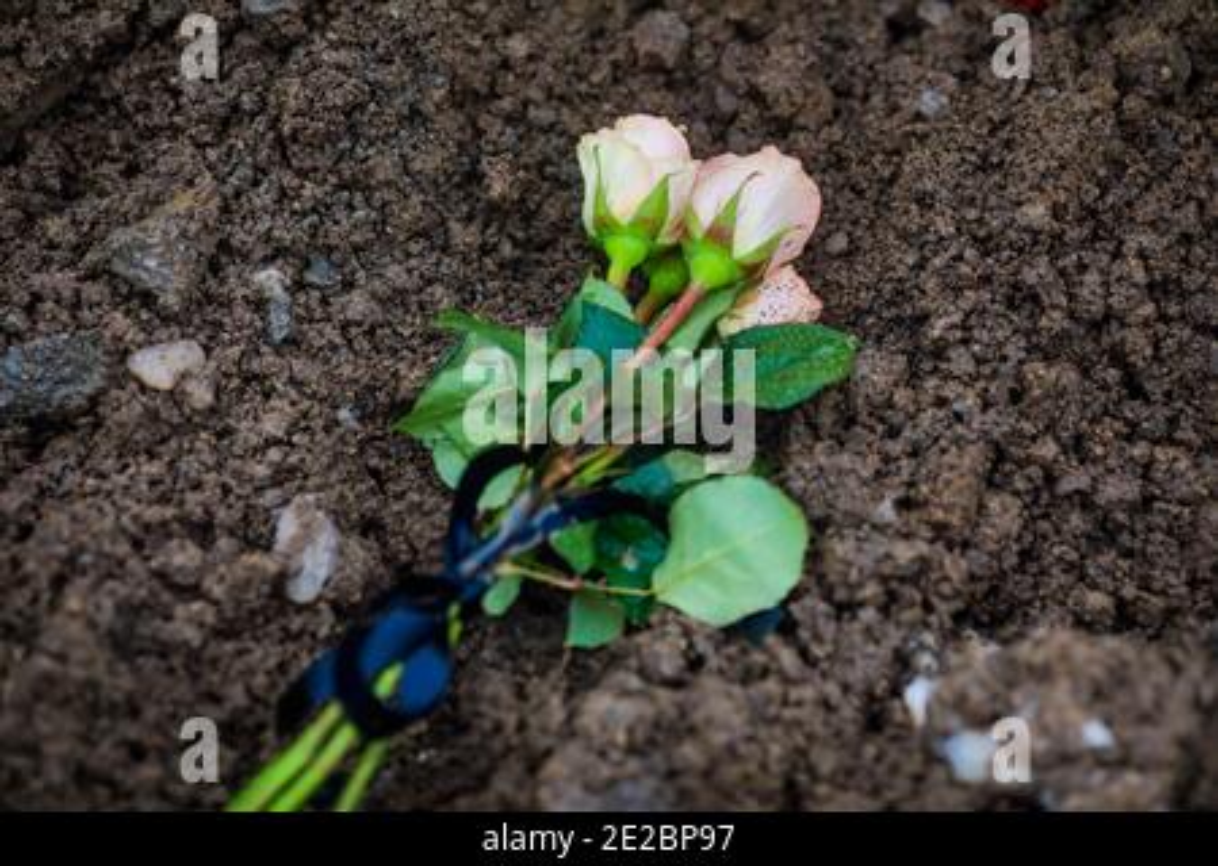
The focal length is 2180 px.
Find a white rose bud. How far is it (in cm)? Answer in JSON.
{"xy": [634, 188], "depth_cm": 66.7}
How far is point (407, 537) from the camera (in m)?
0.66
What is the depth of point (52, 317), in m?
0.69
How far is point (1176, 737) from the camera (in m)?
0.59
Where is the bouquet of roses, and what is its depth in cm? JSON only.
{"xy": [599, 447], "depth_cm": 64.6}
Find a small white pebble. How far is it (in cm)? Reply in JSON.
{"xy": [307, 548], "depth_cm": 64.7}
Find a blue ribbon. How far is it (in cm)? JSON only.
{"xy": [434, 607], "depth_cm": 60.3}
